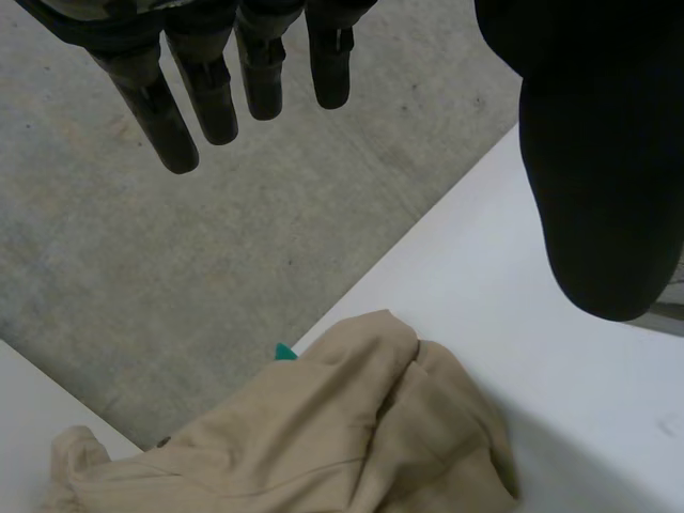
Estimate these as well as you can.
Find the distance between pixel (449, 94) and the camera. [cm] 70.4 cm
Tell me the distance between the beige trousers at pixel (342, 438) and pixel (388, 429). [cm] 3.2 cm
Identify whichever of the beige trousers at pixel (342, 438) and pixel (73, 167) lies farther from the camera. pixel (73, 167)
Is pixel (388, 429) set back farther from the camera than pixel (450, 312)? no
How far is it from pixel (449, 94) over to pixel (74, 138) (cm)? 57.8 cm
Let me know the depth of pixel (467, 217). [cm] 54.7 cm
